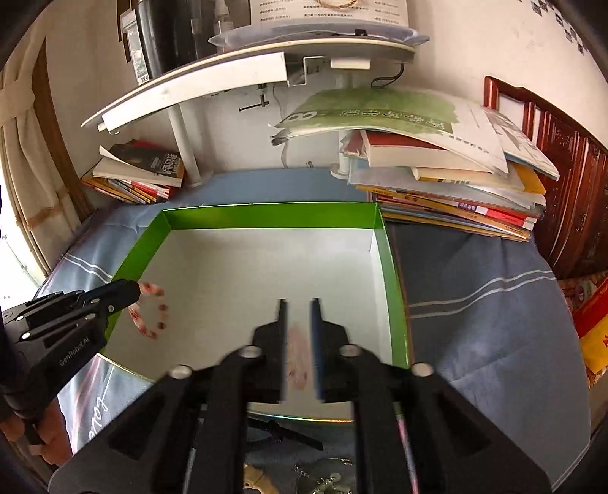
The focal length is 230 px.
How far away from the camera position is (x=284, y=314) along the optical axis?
0.104m

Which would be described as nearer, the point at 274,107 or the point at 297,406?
the point at 297,406

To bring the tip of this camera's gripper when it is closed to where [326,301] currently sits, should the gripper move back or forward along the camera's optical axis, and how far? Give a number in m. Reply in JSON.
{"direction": "forward", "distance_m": 0.109}

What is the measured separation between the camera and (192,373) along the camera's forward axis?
63 mm

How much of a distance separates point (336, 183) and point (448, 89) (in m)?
0.334

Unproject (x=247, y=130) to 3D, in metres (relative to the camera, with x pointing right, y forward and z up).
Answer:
(-0.118, 0.468, 0.259)

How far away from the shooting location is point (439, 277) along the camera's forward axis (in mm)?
234

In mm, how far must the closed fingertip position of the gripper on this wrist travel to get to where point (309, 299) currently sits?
115

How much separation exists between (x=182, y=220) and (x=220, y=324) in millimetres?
145

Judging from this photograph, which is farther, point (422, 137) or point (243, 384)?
point (422, 137)

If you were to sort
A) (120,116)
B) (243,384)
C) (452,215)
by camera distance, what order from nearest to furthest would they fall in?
(243,384)
(120,116)
(452,215)

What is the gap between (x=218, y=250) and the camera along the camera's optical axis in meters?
0.303

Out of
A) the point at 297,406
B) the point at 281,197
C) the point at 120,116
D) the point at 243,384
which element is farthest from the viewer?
the point at 281,197

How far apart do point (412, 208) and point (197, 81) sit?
303 mm

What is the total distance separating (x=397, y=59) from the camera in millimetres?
147

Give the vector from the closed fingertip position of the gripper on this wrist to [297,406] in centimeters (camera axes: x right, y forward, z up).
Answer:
(-0.4, 3.0, -9.3)

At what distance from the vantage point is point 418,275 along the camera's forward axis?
0.242 meters

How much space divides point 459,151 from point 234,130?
0.460 metres

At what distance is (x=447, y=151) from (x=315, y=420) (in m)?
0.268

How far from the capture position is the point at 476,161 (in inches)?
6.12

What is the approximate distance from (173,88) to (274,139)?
130mm

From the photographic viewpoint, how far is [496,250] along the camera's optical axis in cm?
23.6

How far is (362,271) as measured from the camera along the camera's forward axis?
26.2 cm

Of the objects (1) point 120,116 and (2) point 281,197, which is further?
(2) point 281,197

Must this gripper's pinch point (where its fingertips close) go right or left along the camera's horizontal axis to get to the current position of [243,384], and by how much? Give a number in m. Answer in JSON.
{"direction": "left", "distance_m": 0.018}

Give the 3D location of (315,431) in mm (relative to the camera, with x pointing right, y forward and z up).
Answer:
(13, 145, -148)

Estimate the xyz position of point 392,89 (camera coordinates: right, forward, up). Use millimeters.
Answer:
(141, 280, 241)
